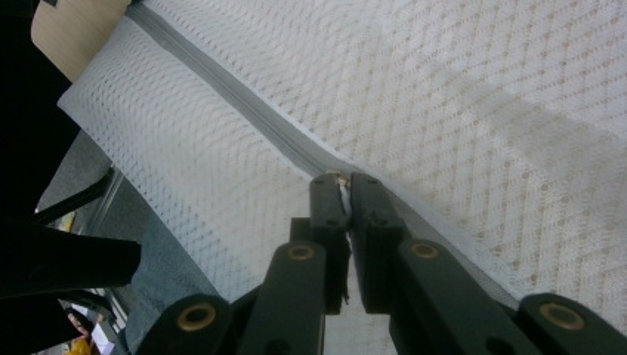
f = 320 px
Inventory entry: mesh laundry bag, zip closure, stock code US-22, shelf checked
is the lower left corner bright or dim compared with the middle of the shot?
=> dimmer
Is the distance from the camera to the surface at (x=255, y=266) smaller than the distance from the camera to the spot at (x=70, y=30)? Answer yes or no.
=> yes
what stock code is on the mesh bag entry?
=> US-22
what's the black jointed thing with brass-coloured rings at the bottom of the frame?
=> the robot's gripper
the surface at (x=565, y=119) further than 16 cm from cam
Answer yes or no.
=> no
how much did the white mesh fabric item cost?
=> can't tell from the photo
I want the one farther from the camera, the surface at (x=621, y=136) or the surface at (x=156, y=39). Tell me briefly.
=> It would be the surface at (x=156, y=39).
